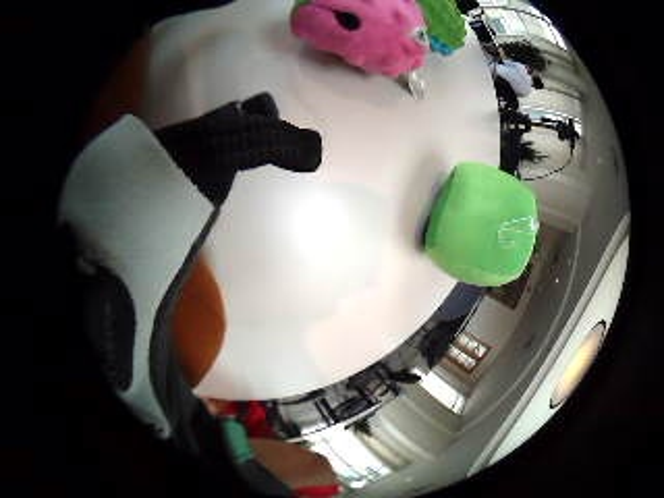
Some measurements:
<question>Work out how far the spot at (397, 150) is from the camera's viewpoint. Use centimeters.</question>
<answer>~11.7 centimeters.</answer>
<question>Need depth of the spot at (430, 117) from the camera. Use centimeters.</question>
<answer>~12.7 centimeters.</answer>
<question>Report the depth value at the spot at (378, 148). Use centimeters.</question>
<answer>~10.9 centimeters.</answer>
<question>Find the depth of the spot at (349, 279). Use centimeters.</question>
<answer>~13.0 centimeters.</answer>
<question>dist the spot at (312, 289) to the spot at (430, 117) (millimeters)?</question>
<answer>~213 millimeters.</answer>
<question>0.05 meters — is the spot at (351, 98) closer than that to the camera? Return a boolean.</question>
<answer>False</answer>
